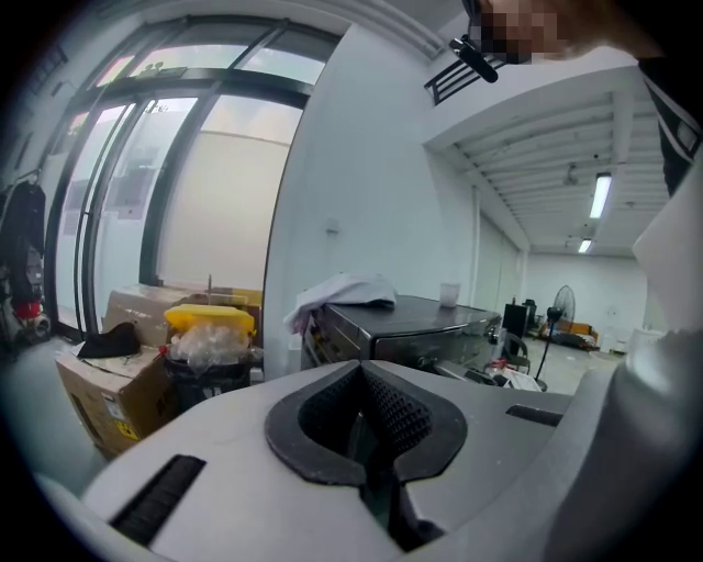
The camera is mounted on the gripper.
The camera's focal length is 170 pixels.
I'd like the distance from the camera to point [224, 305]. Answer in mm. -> 1121 millimetres.
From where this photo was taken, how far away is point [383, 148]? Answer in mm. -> 1231 millimetres.
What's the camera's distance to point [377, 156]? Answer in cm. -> 120.9 centimetres.
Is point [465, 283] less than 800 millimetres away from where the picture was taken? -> Nope.
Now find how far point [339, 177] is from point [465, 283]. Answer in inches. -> 77.3 inches.
